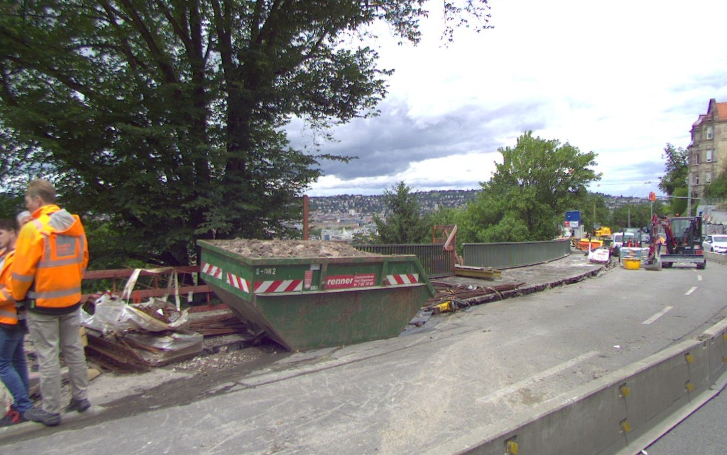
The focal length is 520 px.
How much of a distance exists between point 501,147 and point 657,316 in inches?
1347

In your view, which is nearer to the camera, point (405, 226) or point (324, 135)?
point (324, 135)

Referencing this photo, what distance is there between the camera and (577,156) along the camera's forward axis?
39.4 m

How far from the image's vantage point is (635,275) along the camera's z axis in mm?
19735

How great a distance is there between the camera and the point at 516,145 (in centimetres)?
4122

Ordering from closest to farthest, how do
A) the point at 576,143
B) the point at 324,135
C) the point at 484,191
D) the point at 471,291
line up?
the point at 471,291
the point at 324,135
the point at 576,143
the point at 484,191

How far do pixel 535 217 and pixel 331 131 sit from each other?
29.0 metres

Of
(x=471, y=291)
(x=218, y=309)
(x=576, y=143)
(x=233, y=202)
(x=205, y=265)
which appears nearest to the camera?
(x=205, y=265)

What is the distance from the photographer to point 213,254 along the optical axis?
7.31 m

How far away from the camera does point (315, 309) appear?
6960mm

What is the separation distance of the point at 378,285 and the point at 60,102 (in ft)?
24.8

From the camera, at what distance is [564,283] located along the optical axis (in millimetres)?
17364

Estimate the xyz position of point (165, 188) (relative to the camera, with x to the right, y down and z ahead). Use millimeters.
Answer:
(-3963, -752, 10171)

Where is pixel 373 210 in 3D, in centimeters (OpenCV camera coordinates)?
(85, -144, 4424)

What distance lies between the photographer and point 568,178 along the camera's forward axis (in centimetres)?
3833

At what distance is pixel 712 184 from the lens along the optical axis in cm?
7775

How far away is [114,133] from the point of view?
10.1 metres

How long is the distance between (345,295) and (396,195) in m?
36.1

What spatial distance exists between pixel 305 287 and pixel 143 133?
574 cm

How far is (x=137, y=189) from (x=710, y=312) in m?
11.4

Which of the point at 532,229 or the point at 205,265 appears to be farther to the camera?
the point at 532,229

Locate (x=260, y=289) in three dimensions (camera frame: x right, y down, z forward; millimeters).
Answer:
(-1294, 741, 6399)

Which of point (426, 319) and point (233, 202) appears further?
point (233, 202)
